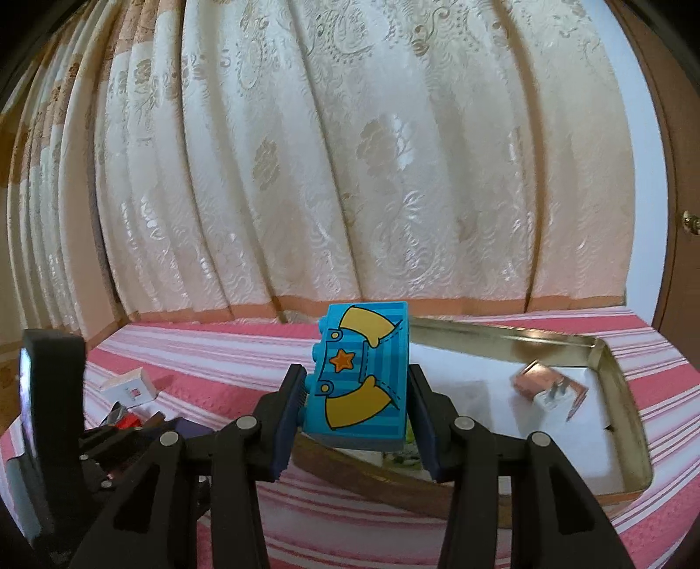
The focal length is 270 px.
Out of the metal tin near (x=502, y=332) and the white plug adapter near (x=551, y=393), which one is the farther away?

metal tin

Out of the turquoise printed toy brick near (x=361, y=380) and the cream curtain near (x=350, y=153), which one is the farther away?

cream curtain

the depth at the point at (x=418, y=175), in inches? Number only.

12.6

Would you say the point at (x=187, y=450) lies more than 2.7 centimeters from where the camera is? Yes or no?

yes

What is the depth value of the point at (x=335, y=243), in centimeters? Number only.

37.6

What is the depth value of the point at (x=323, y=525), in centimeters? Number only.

14.0

